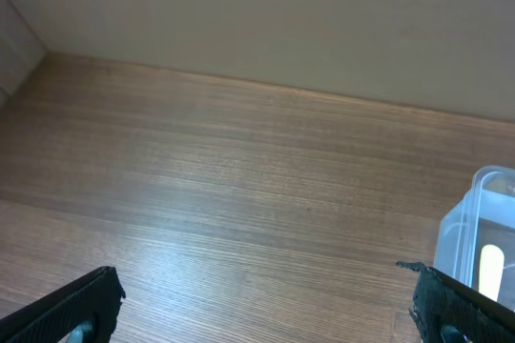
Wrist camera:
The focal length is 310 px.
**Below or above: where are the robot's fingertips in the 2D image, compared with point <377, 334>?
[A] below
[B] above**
B

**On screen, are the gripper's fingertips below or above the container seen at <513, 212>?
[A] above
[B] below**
B

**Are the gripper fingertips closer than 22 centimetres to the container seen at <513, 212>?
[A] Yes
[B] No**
B

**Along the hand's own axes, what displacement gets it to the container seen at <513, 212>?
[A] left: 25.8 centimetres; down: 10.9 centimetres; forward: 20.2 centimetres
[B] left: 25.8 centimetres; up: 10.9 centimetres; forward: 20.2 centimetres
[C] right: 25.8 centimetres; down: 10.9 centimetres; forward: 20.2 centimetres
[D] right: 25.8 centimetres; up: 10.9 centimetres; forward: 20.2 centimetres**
C

